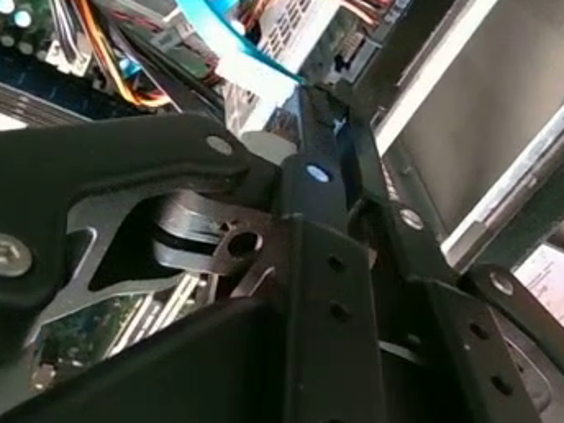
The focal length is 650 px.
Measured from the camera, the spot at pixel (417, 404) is 8.6 centimeters away.
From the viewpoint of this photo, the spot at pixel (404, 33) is 19.6 centimeters away.
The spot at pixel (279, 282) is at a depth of 9.0 centimeters.
